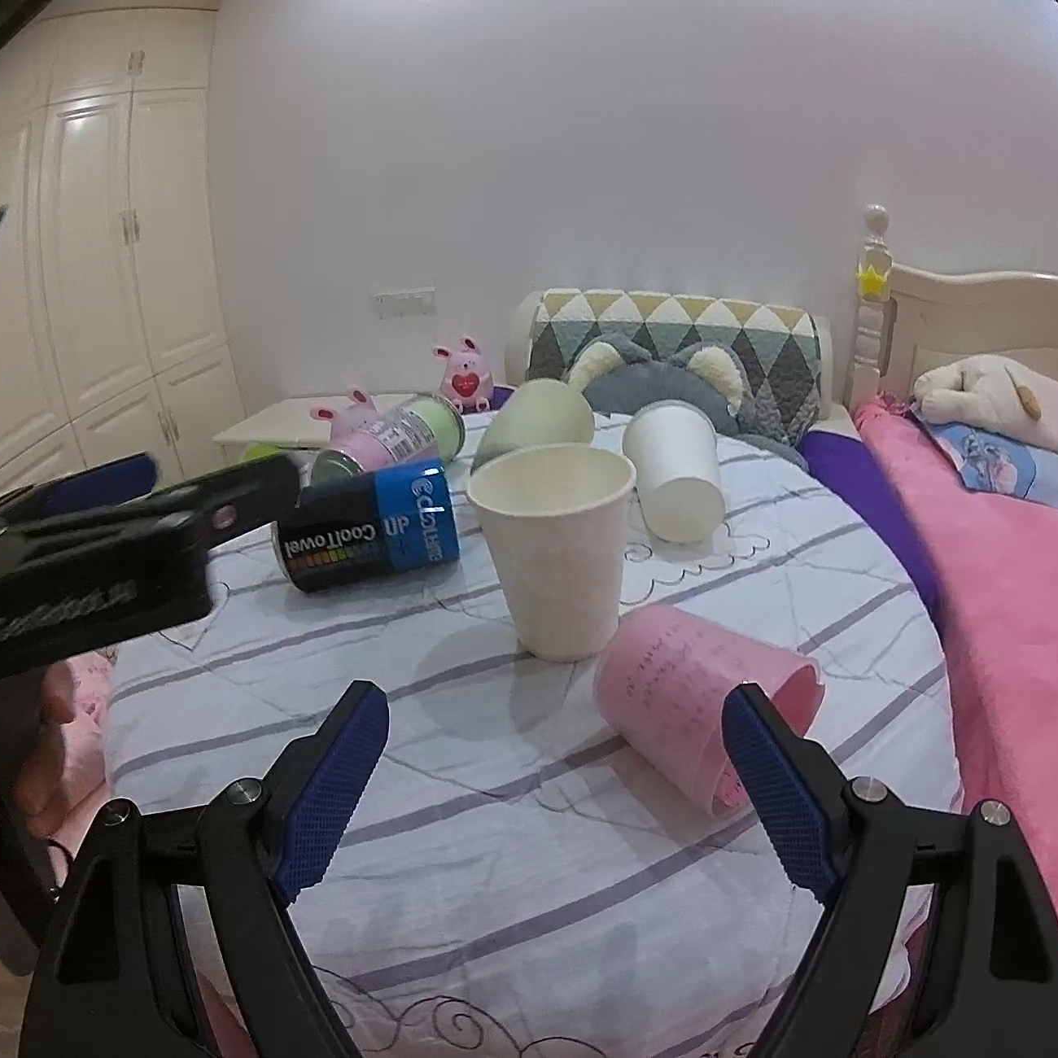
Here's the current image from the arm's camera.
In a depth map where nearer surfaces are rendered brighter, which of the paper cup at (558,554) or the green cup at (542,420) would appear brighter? The paper cup.
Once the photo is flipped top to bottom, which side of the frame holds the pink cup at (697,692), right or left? Right.
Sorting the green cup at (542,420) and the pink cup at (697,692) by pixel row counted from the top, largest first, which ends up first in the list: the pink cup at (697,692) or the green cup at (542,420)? The pink cup.
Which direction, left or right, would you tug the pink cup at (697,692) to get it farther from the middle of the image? Right.
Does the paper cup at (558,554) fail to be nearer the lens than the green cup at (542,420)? No.
